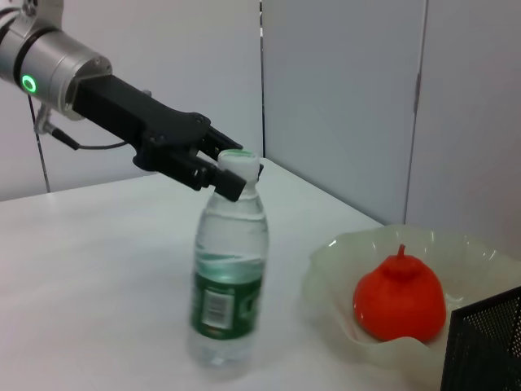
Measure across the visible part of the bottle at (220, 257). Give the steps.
Physical size ≈ 5.7 cm
Edges: (195, 255), (265, 262)
Apparent size = √((265 - 195)² + (262 - 255)²) = 70 px
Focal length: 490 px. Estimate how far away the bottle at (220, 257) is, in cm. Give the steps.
Distance = focal length × physical size / apparent size = 490 × 5.7 / 70 = 39.9 cm
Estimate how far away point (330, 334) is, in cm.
47.9
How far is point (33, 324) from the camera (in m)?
0.499
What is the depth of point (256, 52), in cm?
91.6
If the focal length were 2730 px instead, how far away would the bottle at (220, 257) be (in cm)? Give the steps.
Distance = focal length × physical size / apparent size = 2730 × 5.7 / 70 = 222.3 cm
